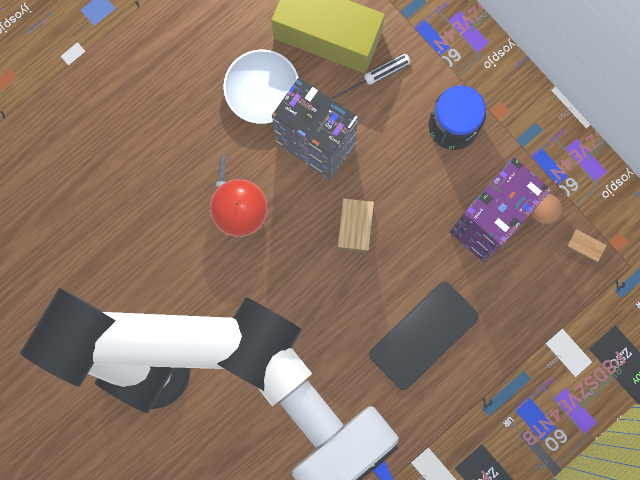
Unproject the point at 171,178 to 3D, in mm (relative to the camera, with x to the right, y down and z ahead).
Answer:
(-211, -87, 1703)

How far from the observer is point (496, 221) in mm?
1514

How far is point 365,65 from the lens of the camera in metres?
1.681

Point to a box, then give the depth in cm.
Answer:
(330, 29), 164.2 cm

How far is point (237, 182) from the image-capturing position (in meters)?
1.640

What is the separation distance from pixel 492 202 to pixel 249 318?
350mm

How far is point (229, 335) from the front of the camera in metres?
1.400

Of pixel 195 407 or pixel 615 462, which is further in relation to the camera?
pixel 615 462

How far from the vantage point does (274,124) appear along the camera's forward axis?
1584mm

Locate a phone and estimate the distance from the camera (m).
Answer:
[423, 335], 1.664 m

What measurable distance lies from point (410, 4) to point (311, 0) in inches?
33.90

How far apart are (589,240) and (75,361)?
0.744 metres

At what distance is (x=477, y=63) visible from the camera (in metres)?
2.454

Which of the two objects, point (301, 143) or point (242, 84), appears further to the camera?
point (242, 84)

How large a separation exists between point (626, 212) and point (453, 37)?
50.0 centimetres

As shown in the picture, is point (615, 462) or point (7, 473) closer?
point (7, 473)

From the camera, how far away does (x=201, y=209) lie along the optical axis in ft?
5.567

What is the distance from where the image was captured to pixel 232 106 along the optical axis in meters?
1.690

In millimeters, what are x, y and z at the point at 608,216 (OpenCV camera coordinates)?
(581, -47, 2410)
